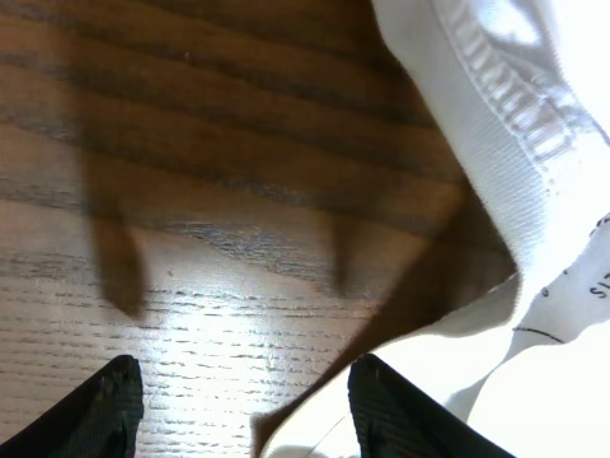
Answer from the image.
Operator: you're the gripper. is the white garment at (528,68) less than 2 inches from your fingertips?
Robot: no
